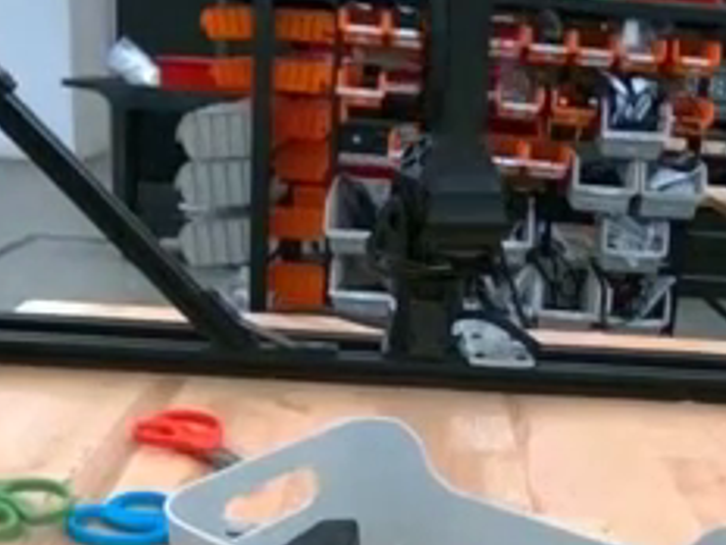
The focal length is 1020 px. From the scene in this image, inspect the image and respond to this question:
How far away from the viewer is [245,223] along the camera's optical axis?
109.84 inches

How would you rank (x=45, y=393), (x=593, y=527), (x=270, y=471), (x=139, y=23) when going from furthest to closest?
(x=139, y=23)
(x=45, y=393)
(x=593, y=527)
(x=270, y=471)

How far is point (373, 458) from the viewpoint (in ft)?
1.48

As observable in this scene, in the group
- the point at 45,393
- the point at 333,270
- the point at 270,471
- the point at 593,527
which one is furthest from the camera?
the point at 333,270

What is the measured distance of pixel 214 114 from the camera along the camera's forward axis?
108.46 inches

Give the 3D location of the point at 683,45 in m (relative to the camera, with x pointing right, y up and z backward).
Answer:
(0.705, 0.494, -2.235)

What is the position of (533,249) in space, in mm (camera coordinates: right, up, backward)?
(395, 51, -2334)

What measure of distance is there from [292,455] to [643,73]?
6.470ft

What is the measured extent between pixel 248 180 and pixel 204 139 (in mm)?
163

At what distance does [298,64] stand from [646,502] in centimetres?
209.9

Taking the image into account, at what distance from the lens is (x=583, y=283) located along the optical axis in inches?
92.71

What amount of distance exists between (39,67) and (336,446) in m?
4.69

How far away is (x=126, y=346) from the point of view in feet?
2.49

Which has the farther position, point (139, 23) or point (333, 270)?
point (139, 23)

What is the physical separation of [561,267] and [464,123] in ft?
5.46

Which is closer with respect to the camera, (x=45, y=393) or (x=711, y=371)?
(x=45, y=393)

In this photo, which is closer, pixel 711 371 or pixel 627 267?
pixel 711 371

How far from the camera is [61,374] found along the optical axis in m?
0.74

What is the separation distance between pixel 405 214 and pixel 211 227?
2.15 meters

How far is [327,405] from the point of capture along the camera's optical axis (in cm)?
70.2

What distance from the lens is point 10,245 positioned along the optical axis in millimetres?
4391

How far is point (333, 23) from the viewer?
2468 millimetres

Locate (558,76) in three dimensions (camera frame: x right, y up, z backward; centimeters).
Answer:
(43.6, 42.7, -227.2)
